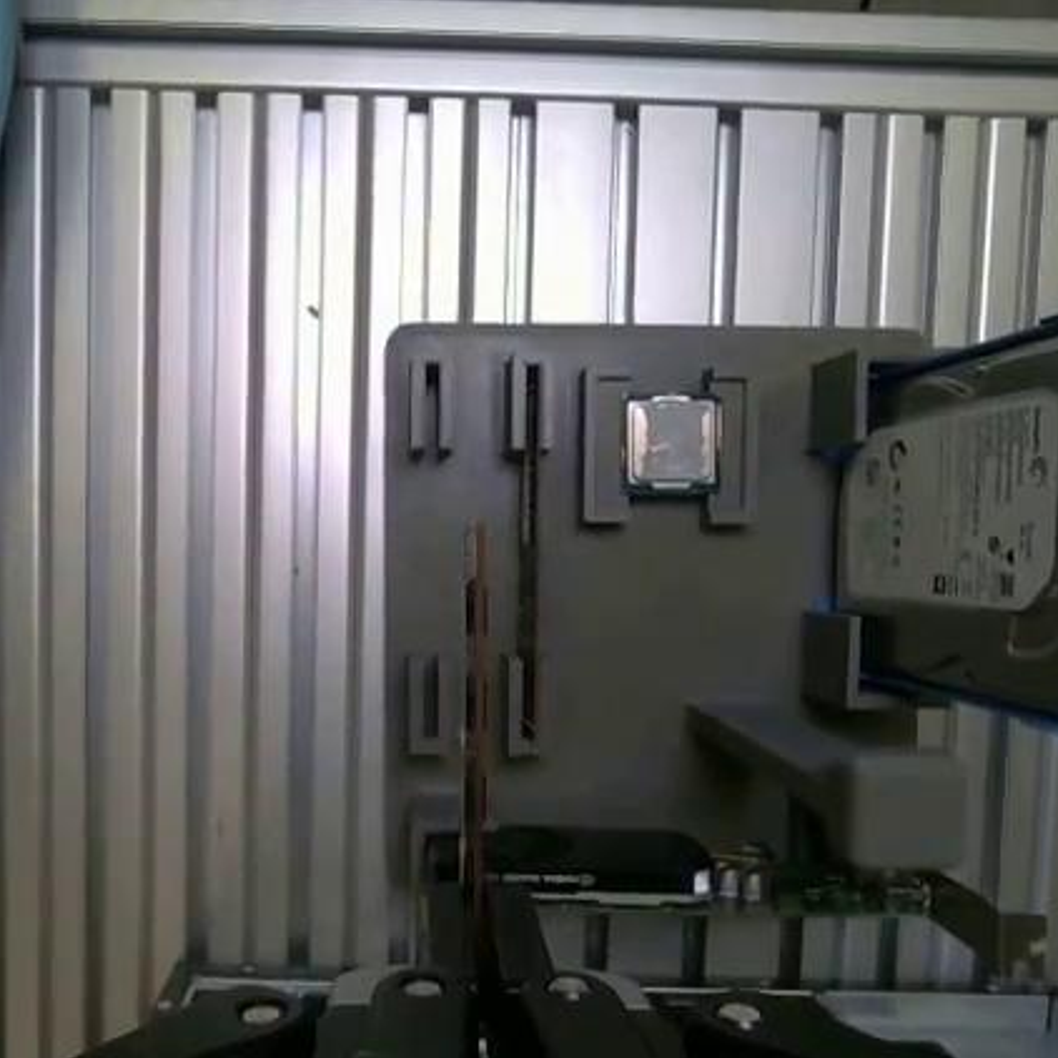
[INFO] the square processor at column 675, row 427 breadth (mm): 34
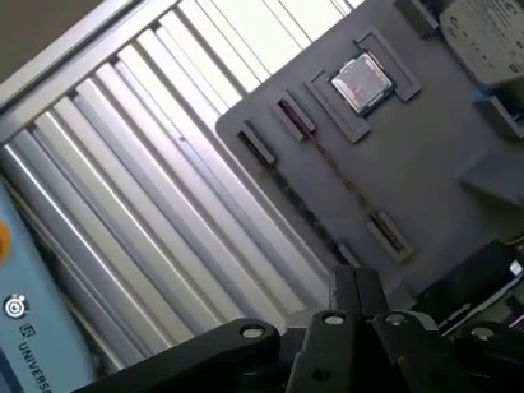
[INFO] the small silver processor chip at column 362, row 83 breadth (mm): 32
